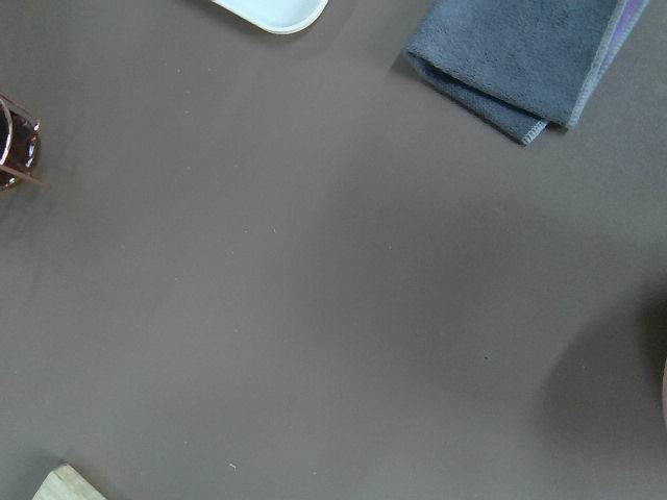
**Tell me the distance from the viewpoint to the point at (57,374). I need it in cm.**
about 39.7 cm

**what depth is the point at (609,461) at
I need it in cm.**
about 31.8 cm

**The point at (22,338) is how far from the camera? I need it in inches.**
about 15.9 in

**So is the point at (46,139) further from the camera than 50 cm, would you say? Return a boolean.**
false

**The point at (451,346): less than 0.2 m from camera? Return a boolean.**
false

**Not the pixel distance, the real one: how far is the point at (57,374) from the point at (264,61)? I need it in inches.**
about 12.0 in

